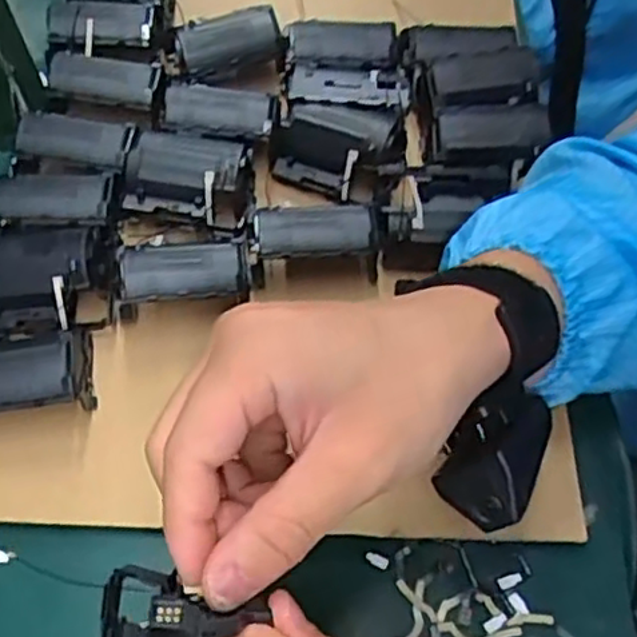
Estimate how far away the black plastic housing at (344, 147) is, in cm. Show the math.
Edges: (271, 152), (404, 152)
Physical size ~ 7.7 cm
Apparent size = 404 - 271 = 133 px
Focal length ~ 800 px
Depth = focal length * physical size / apparent size = 800 * 7.7 / 133 = 46.3 cm
